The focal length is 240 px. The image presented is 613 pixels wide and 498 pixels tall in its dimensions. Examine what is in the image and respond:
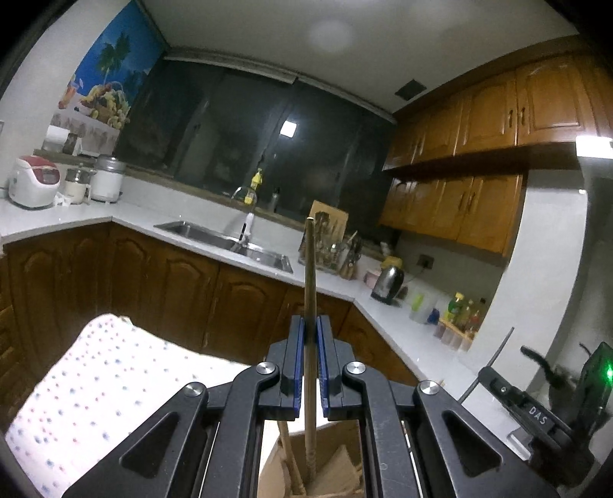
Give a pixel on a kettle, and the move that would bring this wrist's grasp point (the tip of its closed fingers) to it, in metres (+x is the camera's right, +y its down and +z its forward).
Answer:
(387, 284), offset (0.456, 0.089, 1.225)

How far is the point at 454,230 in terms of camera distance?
3.412 ft

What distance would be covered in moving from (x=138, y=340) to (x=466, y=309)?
1.391 metres

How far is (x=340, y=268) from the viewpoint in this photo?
1.685 m

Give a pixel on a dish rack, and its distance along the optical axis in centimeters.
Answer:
(330, 253), 160.4 centimeters

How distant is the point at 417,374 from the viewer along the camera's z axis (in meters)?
0.638

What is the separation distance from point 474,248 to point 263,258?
1.249 m

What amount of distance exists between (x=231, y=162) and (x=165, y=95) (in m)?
0.985

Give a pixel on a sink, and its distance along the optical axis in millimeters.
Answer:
(226, 241), 1454 millimeters

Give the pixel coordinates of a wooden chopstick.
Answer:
(309, 276)

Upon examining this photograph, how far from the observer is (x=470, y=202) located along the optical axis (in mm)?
959

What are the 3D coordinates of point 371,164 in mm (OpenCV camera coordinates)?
(518, -846, 1868)

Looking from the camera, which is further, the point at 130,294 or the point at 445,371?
the point at 130,294

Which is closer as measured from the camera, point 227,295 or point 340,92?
point 227,295

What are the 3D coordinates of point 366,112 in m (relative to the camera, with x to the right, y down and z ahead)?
(0.496, -1.329, 1.751)

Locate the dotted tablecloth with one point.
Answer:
(96,383)

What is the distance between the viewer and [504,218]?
2.433ft

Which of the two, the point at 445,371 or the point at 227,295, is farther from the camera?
the point at 227,295

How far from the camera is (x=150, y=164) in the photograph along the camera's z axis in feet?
4.953

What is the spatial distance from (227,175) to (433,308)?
173.0cm

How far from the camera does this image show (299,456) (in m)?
0.176

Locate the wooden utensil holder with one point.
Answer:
(337, 475)

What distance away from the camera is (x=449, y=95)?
3.429 feet
